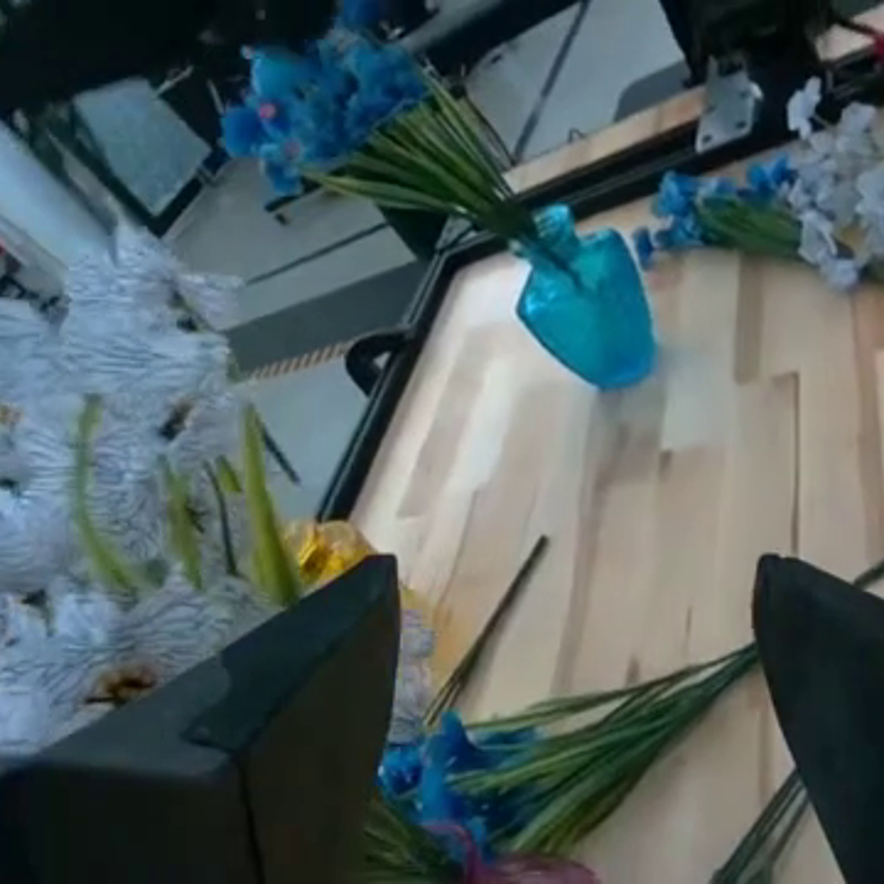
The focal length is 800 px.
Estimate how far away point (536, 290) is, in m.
0.53
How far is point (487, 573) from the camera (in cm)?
51.6
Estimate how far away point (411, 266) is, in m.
3.04
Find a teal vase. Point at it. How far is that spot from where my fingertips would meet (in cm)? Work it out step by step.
Where the fingertips would meet: at (581, 588), depth ≈ 11.0 cm
Teal vase: at (585, 315), depth ≈ 52.8 cm
Forward = object depth − fingertip depth = 52.8 − 11.0 = 41.8 cm
Right of the fingertips ≈ 4.1 cm
Down from the fingertips ≈ -10.8 cm
Total distance = √(forward² + right² + down²) = √(41.8² + 4.1² + (-10.8)²) = 43.4 cm
